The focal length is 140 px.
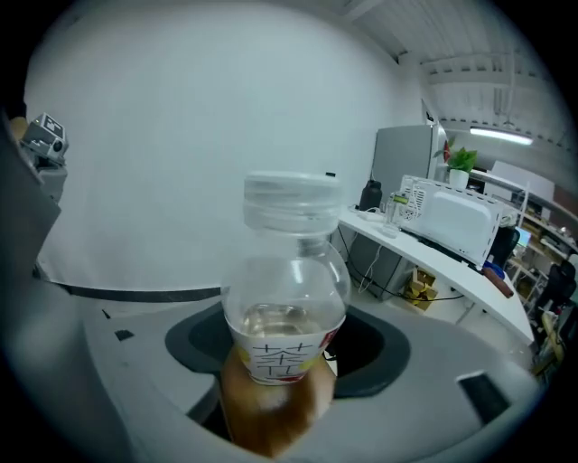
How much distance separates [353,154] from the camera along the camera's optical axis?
959 millimetres

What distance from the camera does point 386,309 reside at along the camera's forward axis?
0.96 meters

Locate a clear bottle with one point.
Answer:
(285,298)

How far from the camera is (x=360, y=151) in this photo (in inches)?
38.43

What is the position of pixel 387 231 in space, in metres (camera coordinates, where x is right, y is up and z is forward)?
(0.397, -0.006, 0.473)

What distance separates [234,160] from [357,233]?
118.8 centimetres

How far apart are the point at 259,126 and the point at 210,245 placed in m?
0.80

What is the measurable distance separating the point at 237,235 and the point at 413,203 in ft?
3.23

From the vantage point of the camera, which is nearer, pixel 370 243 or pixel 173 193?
pixel 173 193

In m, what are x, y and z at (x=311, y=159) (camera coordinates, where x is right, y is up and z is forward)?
(0.157, 0.480, 0.858)

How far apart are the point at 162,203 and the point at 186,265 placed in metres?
0.43

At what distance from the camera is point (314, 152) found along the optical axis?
0.85m

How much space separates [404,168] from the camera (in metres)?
0.81

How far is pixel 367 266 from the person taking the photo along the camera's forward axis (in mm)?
1143

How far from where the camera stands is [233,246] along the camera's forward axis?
2.899ft

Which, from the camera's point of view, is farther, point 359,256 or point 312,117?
point 359,256

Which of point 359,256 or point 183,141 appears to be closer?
point 183,141

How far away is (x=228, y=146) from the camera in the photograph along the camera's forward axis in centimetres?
65.8
